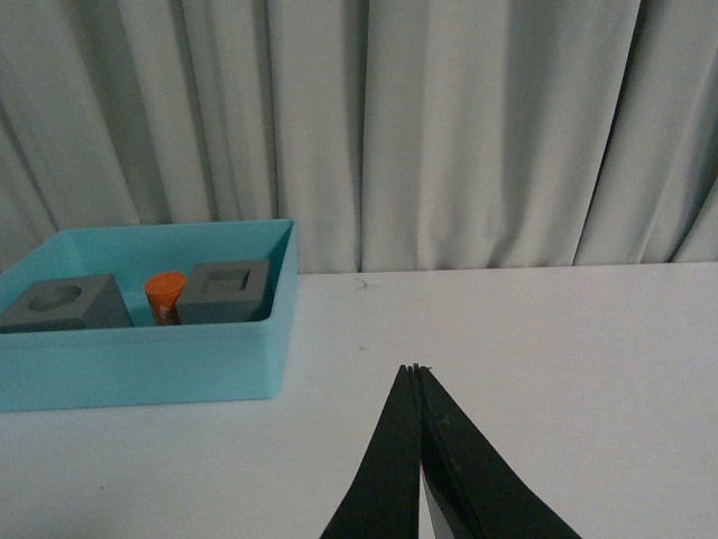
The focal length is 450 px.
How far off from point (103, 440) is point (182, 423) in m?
0.072

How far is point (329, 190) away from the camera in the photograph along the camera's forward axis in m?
0.614

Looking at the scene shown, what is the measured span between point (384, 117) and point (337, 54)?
0.295 ft

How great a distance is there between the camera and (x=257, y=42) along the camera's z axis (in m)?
0.510

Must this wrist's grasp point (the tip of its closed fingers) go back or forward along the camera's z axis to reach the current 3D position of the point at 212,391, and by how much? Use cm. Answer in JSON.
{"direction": "forward", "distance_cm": 34.9}

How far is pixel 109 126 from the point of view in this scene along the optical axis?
0.569 m

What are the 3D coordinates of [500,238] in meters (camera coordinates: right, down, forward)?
(0.214, -0.055, 0.676)

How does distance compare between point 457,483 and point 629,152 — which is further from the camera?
point 629,152

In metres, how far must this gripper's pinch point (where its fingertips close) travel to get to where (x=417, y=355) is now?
0.432

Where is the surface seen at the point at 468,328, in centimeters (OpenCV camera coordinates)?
(13.7, 6.8, 56.4)

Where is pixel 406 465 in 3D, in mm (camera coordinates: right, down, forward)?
(7, 30, 69)

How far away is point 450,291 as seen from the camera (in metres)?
0.640

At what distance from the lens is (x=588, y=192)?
606 mm

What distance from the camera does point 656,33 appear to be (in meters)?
0.493

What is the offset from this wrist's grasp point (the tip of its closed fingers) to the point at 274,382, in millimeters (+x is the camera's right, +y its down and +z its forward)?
(-94, 86, 353)

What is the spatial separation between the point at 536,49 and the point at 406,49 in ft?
0.510

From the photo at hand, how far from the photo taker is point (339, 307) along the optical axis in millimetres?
610

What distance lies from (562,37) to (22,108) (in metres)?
0.638

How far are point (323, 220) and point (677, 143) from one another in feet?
1.540

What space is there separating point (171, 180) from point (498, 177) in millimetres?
442

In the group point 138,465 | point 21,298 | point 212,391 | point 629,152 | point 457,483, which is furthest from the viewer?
point 629,152

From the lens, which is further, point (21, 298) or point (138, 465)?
point (21, 298)

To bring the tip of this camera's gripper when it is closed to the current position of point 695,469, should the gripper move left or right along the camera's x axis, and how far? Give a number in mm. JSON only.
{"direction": "right", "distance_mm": 283}

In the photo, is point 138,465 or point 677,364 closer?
point 138,465

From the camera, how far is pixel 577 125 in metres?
0.554

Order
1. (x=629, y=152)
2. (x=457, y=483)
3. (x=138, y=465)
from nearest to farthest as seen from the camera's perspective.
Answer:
1. (x=457, y=483)
2. (x=138, y=465)
3. (x=629, y=152)

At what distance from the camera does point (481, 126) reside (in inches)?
22.46
